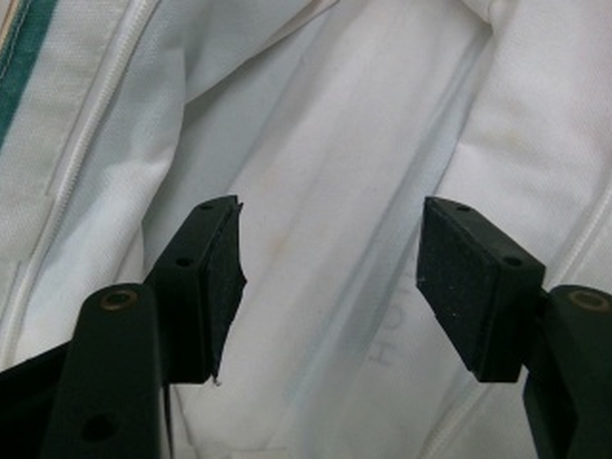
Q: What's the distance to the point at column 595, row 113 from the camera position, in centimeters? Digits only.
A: 13.5
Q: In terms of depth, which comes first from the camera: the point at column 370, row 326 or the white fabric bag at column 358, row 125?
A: point at column 370, row 326
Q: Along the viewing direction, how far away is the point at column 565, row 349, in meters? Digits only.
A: 0.065
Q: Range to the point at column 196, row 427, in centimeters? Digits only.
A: 17.2
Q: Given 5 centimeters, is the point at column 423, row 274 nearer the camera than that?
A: nope
